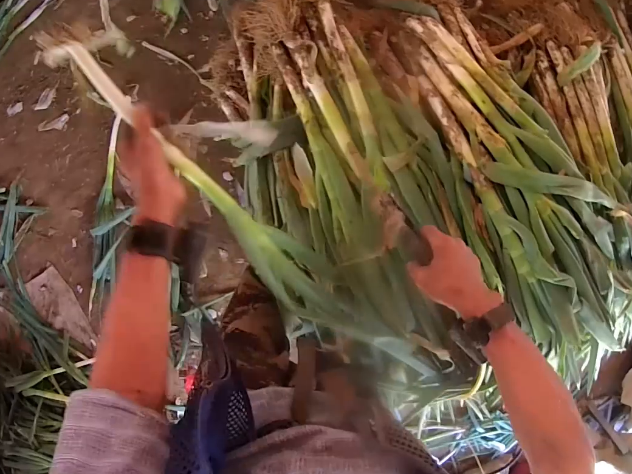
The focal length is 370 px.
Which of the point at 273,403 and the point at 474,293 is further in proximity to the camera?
the point at 273,403

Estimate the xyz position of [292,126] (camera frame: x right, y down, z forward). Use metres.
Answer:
(-0.046, -0.202, 0.669)

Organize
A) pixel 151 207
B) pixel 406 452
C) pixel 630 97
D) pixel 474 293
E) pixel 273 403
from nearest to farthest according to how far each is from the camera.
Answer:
pixel 406 452 < pixel 151 207 < pixel 474 293 < pixel 273 403 < pixel 630 97

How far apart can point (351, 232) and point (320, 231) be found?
0.187 feet

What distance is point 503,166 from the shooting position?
0.535 m

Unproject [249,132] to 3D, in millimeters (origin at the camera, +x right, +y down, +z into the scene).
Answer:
(-91, -138, 481)

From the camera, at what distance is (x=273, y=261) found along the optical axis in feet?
1.778

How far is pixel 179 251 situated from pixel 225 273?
892mm

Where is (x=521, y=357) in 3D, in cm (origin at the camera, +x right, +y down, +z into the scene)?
(22.3, 13.7, 35.2)

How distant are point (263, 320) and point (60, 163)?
3.378ft

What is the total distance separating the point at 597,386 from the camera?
1.531 metres

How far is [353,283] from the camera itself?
0.655 meters

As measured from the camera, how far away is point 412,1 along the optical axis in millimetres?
589

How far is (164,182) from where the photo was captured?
0.391 m

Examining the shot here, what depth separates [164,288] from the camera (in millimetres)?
382

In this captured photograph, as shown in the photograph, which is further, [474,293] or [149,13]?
[149,13]

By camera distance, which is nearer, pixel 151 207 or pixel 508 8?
pixel 151 207

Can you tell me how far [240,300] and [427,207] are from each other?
474 millimetres

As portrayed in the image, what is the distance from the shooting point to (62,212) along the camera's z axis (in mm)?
1174

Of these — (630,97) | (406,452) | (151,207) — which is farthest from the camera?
(630,97)

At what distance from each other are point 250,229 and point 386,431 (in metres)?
0.319

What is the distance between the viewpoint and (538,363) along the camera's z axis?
0.339 metres

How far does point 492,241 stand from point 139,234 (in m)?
0.512
